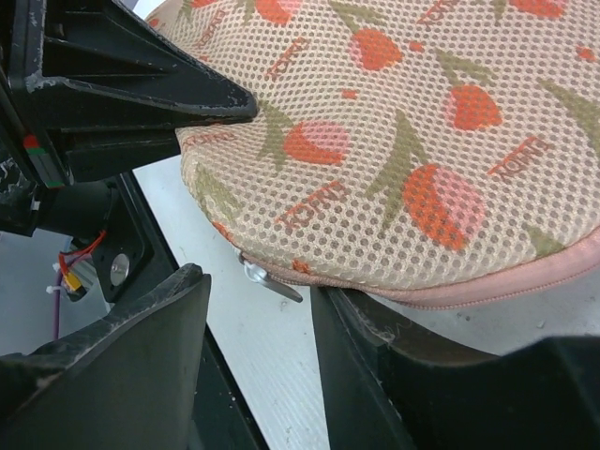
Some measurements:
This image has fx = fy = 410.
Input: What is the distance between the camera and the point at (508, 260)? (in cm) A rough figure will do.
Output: about 12 centimetres
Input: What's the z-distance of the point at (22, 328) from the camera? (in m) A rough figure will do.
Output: about 0.46 metres
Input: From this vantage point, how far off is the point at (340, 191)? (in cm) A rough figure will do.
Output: about 13 centimetres
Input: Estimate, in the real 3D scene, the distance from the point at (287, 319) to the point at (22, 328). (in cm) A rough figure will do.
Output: about 40 centimetres
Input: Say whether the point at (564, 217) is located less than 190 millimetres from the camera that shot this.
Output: yes
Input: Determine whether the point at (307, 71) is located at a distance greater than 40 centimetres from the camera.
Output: no
